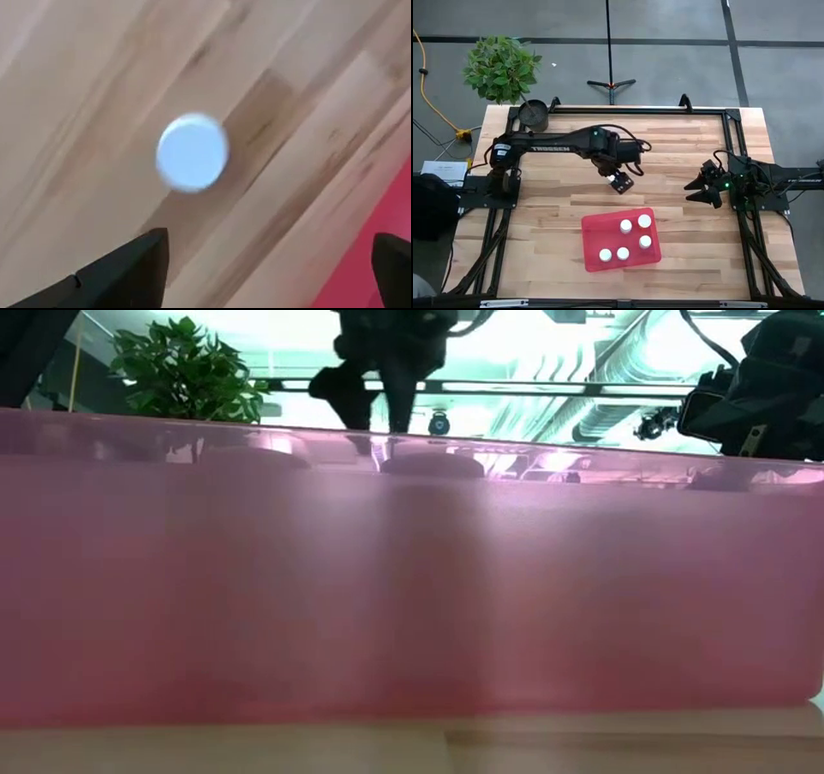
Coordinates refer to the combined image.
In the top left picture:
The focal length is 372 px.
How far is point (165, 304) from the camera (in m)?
0.286
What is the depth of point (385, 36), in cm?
25.5
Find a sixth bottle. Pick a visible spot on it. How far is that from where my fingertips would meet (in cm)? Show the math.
Where the fingertips would meet: at (277, 251), depth ≈ 11.0 cm
Sixth bottle: at (193, 153), depth ≈ 19.3 cm
Ahead = object depth - fingertip depth = 19.3 - 11.0 = 8.3 cm
Right of the fingertips ≈ -3.6 cm
Down from the fingertips ≈ -3.7 cm
Straight-line distance = √(ahead² + right² + down²) = √(8.3² + (-3.6)² + (-3.7)²) = 9.8 cm
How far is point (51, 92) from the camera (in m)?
0.248
